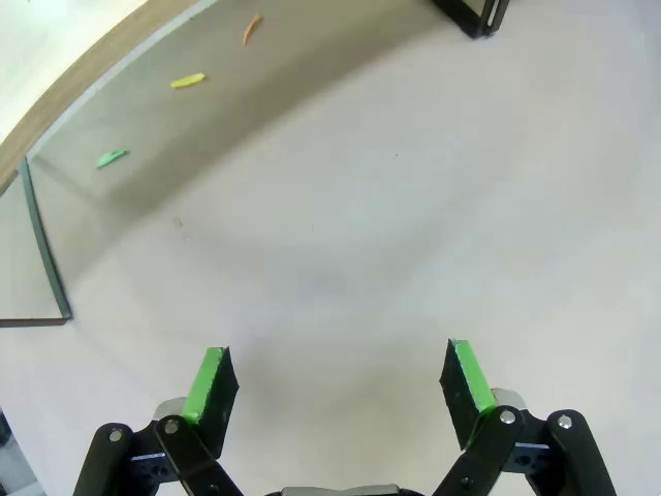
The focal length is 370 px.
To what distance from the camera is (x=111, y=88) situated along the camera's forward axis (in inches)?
10.74

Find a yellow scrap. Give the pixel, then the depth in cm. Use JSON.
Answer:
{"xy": [188, 80], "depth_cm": 26.2}

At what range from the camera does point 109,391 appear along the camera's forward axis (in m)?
0.247

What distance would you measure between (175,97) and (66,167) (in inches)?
4.85

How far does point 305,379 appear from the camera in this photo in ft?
0.758

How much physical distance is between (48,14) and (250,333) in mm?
214

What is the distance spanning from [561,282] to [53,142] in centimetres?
44.2

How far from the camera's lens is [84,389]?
0.822 feet

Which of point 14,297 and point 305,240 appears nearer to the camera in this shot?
point 305,240

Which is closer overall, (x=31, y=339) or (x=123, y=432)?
(x=123, y=432)

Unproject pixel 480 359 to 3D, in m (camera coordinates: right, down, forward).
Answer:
(0.095, 0.067, 0.219)

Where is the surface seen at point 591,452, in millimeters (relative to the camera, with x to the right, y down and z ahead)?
(67, 51, 70)

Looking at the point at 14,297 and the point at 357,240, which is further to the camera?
the point at 14,297

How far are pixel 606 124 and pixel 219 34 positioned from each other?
316 millimetres

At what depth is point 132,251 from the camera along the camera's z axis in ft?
0.833

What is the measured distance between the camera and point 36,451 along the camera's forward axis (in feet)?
0.831

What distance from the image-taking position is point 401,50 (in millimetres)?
242

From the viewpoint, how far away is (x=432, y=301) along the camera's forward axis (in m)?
0.226
